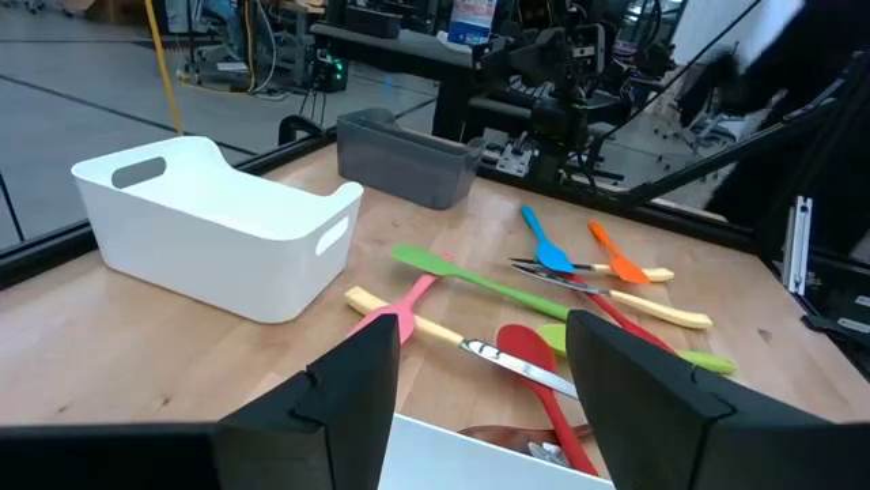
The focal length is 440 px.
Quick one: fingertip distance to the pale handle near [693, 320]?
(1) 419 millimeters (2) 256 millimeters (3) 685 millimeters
1
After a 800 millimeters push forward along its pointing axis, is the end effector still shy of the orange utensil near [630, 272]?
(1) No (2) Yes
1
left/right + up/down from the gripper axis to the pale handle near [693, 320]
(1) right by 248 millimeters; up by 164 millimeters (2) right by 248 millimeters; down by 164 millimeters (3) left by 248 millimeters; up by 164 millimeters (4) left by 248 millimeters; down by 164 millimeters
2
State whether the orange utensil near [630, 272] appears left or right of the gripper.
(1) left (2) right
2
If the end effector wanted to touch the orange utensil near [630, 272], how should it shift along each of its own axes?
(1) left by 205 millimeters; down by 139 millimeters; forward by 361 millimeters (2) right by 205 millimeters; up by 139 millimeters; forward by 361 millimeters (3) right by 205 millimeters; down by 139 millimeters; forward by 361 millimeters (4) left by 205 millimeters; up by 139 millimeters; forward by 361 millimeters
3
